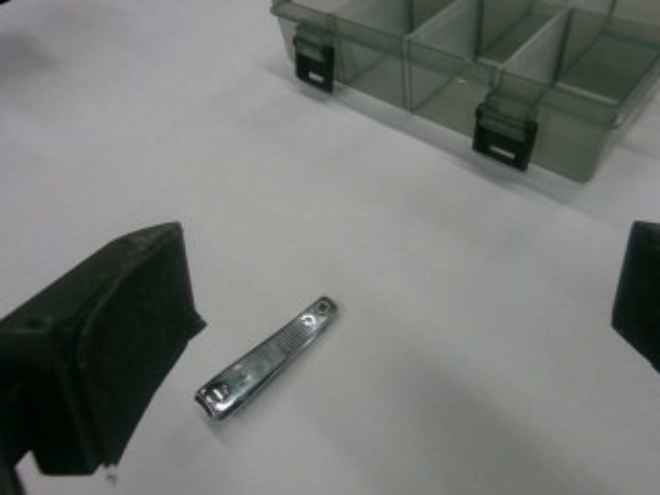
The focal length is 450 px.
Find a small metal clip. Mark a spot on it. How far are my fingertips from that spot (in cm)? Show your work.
Where the fingertips would meet: pixel (406, 273), depth ≈ 11.2 cm
Small metal clip: pixel (227, 392), depth ≈ 14.3 cm
Forward = object depth - fingertip depth = 14.3 - 11.2 = 3.1 cm
Right of the fingertips ≈ -5.4 cm
Down from the fingertips ≈ 4.0 cm
Total distance = √(forward² + right² + down²) = √(3.1² + (-5.4)² + 4.0²) = 7.4 cm
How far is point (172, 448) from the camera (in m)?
0.147
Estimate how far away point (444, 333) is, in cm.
16.0
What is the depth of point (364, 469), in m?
0.135
